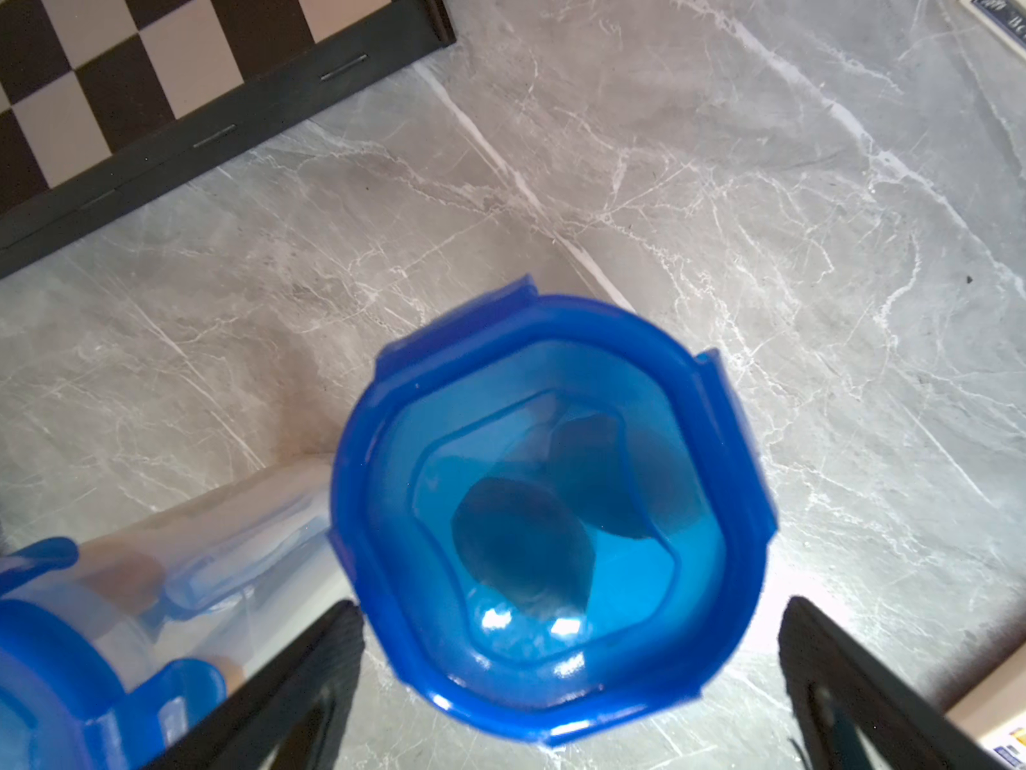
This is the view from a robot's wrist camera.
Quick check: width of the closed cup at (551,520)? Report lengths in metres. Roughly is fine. I'd say 0.08 metres.
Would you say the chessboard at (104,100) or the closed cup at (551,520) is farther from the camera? Looks like the chessboard.
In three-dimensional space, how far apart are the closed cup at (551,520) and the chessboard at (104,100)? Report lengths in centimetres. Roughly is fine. About 27 centimetres, straight-line.
